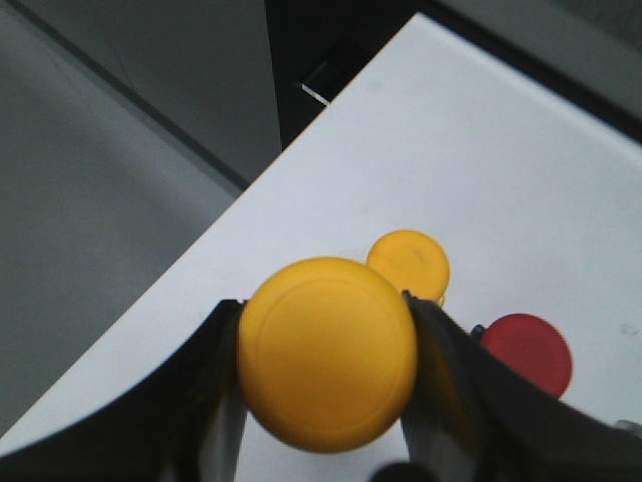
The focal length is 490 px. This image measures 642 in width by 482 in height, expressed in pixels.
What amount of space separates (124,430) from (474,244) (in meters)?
0.271

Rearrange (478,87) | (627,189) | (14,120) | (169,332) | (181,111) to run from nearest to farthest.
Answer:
(169,332) < (627,189) < (478,87) < (181,111) < (14,120)

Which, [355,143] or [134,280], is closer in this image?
[355,143]

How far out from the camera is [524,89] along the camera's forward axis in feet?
1.150

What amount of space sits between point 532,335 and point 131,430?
185 millimetres

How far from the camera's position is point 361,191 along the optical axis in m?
0.322

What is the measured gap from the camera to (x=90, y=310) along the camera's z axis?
1069mm

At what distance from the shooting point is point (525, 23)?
332 millimetres

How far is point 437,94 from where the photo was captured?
0.350 m

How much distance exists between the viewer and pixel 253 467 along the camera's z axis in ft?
0.861

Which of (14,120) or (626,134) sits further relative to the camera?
(14,120)

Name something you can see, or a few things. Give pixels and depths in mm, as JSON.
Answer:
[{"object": "yellow button", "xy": [329, 367], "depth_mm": 103}]

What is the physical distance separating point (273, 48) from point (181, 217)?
25.66 inches

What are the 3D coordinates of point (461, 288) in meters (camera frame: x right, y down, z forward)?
(0.084, 0.029, 0.298)

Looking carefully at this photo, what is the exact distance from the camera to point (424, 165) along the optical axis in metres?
0.329

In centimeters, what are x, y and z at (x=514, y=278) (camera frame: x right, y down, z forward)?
(11.7, 2.3, 30.1)

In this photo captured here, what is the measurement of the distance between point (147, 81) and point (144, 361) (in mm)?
867

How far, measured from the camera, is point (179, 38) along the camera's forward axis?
29.00 inches
